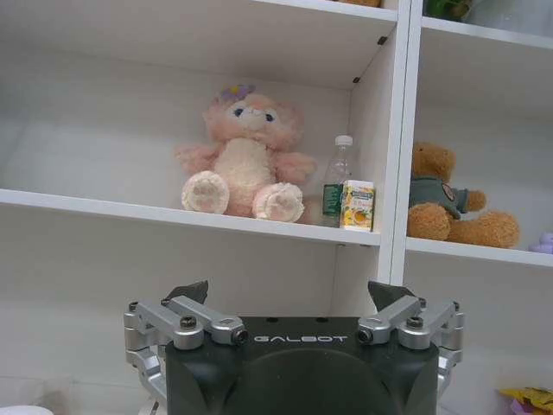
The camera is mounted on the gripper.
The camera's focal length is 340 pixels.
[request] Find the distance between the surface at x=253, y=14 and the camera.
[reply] Around 0.530 metres
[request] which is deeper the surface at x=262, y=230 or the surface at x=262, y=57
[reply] The surface at x=262, y=57
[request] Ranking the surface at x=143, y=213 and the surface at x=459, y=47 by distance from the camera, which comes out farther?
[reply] The surface at x=459, y=47
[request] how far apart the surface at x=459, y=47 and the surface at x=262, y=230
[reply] Around 0.449 metres
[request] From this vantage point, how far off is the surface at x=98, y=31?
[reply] Around 0.621 metres
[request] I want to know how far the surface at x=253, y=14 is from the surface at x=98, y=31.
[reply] Around 0.308 metres
